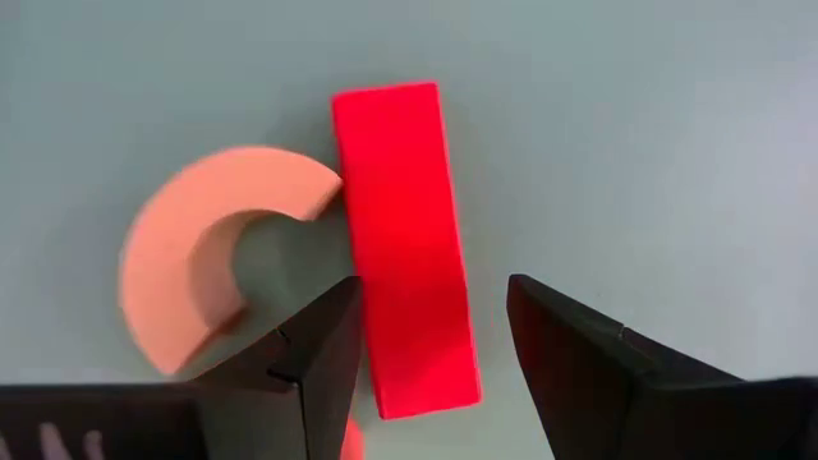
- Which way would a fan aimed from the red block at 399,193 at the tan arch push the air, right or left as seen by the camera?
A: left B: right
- A
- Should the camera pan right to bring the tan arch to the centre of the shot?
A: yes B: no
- B
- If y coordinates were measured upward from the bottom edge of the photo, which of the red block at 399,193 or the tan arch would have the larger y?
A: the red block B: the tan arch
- A
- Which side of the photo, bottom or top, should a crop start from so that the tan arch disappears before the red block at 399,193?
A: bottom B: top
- A
